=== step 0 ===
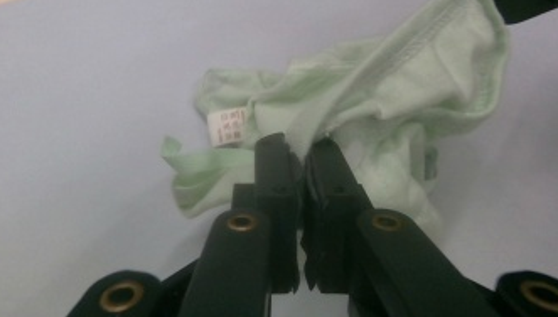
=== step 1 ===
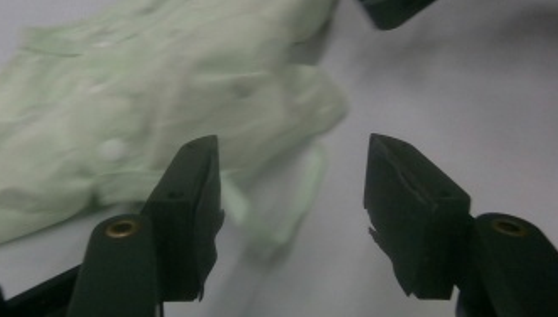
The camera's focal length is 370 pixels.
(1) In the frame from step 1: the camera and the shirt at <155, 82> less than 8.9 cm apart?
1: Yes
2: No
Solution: 2
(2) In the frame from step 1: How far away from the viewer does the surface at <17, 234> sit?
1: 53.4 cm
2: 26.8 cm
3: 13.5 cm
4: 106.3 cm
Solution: 3
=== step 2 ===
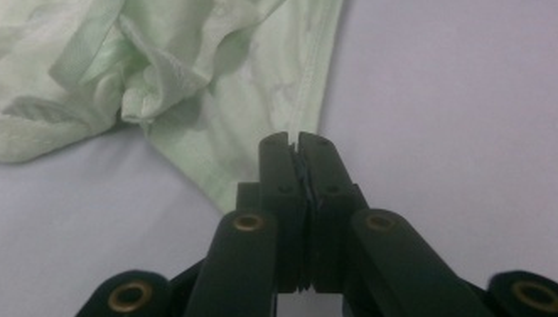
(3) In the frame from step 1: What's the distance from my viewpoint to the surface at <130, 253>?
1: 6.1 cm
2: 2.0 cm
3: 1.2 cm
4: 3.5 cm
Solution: 1
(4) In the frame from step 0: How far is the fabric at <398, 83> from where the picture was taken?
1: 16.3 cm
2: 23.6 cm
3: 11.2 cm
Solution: 3
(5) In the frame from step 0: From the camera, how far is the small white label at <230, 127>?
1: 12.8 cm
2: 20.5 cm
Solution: 2
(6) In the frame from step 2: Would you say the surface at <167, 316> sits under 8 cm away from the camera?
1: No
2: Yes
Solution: 2
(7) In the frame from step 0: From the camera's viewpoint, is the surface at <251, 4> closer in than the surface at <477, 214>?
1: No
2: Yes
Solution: 1
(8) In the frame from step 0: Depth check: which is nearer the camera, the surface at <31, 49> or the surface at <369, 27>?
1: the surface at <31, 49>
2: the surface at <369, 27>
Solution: 1
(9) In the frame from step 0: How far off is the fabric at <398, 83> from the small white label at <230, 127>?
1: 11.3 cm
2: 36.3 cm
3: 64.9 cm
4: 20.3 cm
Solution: 1
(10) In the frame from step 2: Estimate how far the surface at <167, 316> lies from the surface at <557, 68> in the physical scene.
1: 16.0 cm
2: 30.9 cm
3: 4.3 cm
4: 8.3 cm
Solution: 1
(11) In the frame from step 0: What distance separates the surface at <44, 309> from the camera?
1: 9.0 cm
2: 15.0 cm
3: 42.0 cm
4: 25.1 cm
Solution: 2
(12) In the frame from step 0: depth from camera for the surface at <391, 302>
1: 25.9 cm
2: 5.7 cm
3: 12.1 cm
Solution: 2
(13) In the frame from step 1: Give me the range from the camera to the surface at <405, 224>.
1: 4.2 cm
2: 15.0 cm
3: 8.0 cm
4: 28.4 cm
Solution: 3
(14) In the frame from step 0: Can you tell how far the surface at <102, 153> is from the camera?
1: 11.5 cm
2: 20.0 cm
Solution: 2
